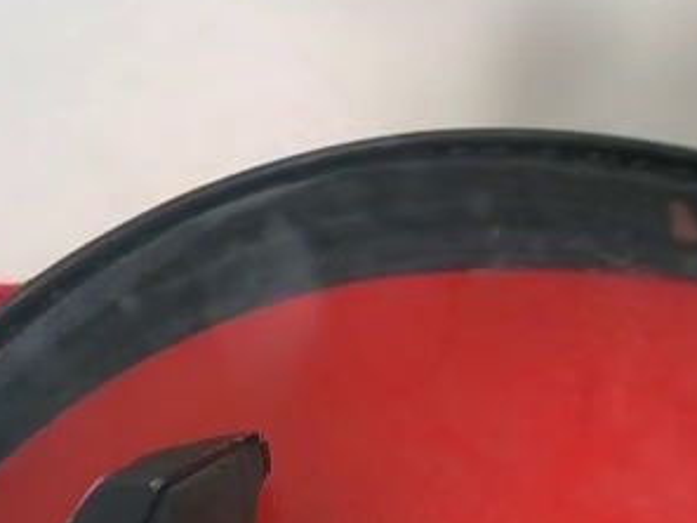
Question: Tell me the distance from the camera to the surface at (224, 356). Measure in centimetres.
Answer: The surface at (224, 356) sits about 12.7 cm away.

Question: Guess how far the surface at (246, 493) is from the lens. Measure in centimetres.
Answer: 10.1 cm from the camera.

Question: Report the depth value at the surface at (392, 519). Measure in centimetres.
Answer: 10.5 cm from the camera.

